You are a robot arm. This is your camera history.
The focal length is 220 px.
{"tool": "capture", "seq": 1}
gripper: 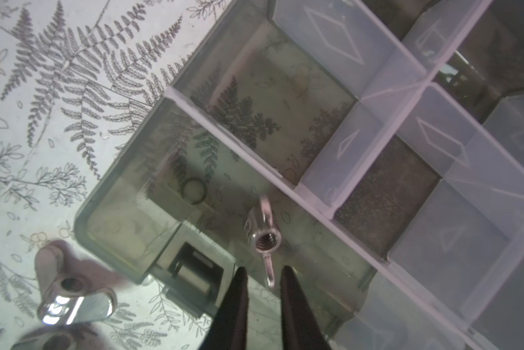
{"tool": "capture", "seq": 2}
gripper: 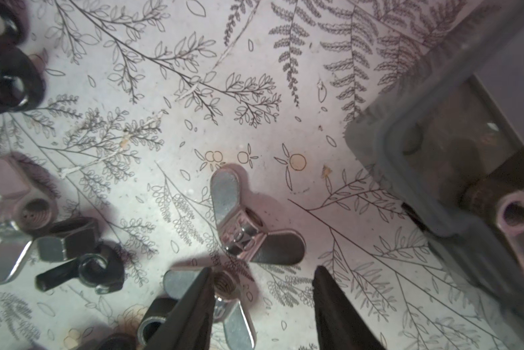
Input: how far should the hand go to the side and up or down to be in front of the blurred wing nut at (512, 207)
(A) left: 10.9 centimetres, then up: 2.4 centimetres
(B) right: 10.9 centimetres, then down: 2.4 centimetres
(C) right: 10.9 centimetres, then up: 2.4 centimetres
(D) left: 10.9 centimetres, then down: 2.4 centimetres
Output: C
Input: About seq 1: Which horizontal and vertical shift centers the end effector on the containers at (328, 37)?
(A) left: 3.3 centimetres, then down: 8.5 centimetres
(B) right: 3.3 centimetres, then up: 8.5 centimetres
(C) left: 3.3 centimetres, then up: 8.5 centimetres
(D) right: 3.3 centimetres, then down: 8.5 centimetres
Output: B
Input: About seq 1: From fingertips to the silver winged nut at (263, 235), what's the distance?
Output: 2.9 centimetres
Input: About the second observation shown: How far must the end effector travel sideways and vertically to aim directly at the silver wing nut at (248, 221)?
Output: Left: 0.6 centimetres, then up: 1.0 centimetres
